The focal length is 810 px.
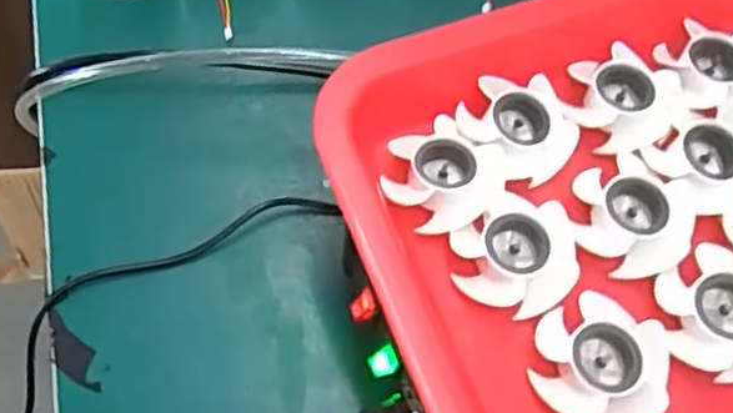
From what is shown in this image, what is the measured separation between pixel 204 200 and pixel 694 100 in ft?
0.708

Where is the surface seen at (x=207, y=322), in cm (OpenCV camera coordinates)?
(-7.0, 5.1, 35.6)

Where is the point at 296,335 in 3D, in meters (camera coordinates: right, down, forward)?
(-0.031, 0.056, 0.358)

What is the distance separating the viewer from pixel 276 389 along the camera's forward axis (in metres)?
0.348

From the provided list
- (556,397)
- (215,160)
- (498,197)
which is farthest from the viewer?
(215,160)

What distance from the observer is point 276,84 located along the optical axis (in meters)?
0.409

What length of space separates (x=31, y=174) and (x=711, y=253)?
0.598 m

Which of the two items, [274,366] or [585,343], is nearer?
[585,343]

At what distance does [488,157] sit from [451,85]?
0.034 metres

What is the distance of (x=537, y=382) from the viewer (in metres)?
0.286

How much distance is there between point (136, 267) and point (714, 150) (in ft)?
0.799

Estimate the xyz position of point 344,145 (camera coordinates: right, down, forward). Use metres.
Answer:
(-0.008, -0.022, 0.294)

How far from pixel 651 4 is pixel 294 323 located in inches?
7.92

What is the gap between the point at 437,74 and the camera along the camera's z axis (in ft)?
1.034

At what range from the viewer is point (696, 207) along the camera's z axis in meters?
0.308

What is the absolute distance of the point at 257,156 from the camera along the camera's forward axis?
0.394 m

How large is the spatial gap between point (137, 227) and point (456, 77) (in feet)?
0.529

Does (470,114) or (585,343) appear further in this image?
(470,114)

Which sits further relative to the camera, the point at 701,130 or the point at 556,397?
the point at 701,130

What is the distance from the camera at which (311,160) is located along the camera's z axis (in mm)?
395

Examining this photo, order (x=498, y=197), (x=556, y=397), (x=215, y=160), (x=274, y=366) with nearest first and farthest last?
(x=556, y=397) < (x=498, y=197) < (x=274, y=366) < (x=215, y=160)

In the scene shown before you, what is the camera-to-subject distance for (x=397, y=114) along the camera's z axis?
1.029ft

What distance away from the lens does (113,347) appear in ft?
1.145
